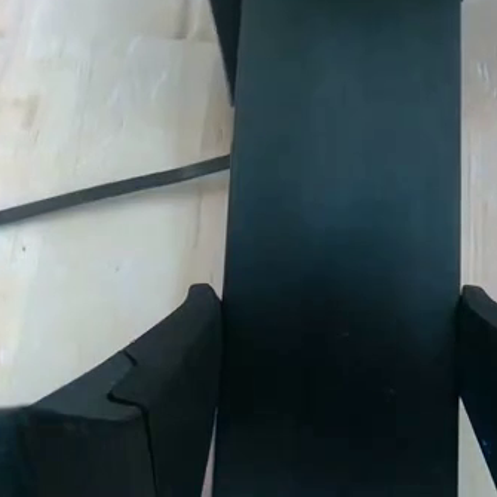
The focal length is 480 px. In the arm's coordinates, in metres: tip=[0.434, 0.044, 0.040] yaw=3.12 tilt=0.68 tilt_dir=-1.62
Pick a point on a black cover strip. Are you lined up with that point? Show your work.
Black cover strip: at (338, 408)
Spot straight below the gripper: (347, 313)
Error right in the image ≈ -0.004 m
Error up in the image ≈ -0.020 m
Image right, in the arm's axes = (cos(yaw), sin(yaw)) = (cos(3.12), sin(3.12)) = (-1.000, 0.022)
Image up, in the arm's axes = (-sin(yaw), cos(yaw)) = (-0.022, -1.000)
Move = error right * image right + error up * image up = -0.004 * (-1.000, 0.022) + (-0.020) * (-0.022, -1.000) = (0.004, 0.020) m
Target = tip + move = (0.434, 0.044) + (0.004, 0.020) = (0.438, 0.064) m
Length of the move = sqrt(0.004^2 + 0.020^2) = 0.02040 m
Lined up (within 0.02 m)? 0.02040 >= 0.02, so no
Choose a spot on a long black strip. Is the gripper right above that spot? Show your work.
Long black strip: at (155, 180)
Spot straight below the gripper: (347, 313)
Error right in the image ≈ -0.059 m
Error up in the image ≈ 0.051 m
Image right, in the arm's axes = (cos(yaw), sin(yaw)) = (cos(3.12), sin(3.12)) = (-1.000, 0.022)
Image up, in the arm's axes = (-sin(yaw), cos(yaw)) = (-0.022, -1.000)
Move = error right * image right + error up * image up = -0.059 * (-1.000, 0.022) + 0.051 * (-0.022, -1.000) = (0.058, -0.052) m
Target = tip + move = (0.434, 0.044) + (0.058, -0.052) = (0.492, -0.008) m
Length of the move = sqrt(0.058^2 + (-0.052)^2) = 0.078 m
Lined up (within 0.02 m)? 0.078 >= 0.02, so no
